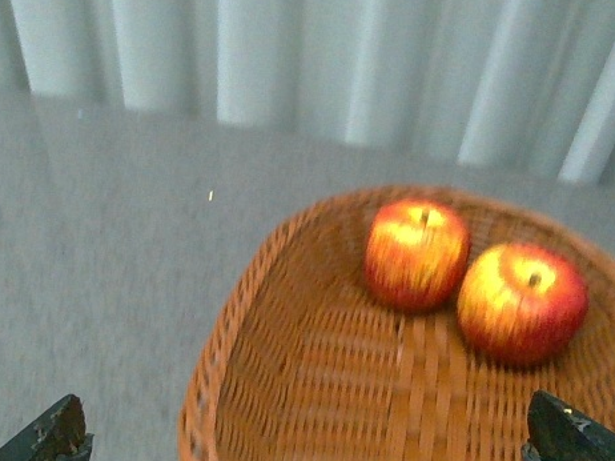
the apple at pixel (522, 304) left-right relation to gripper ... right
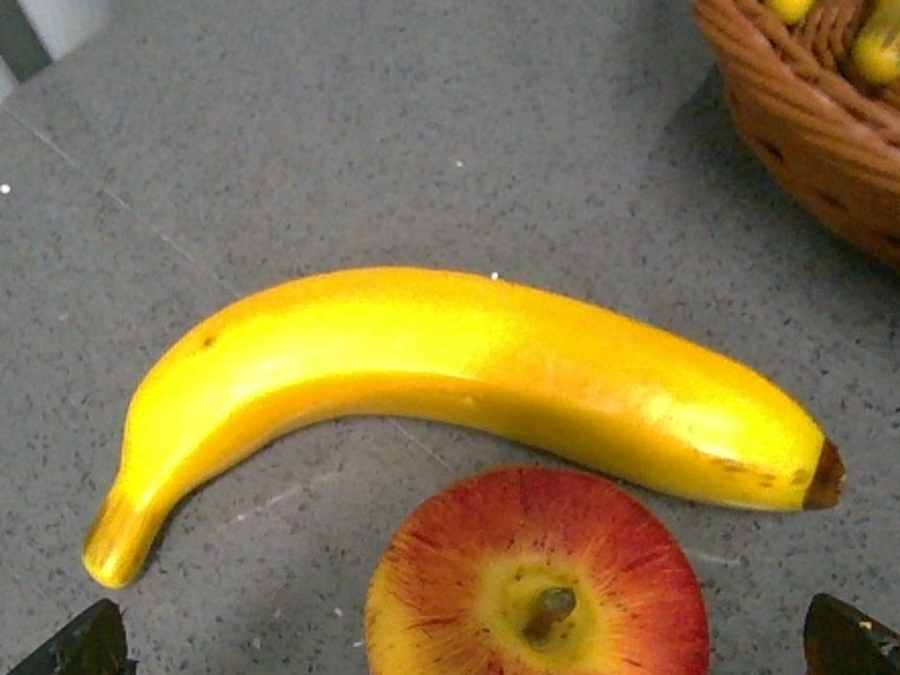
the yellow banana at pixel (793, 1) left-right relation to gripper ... right
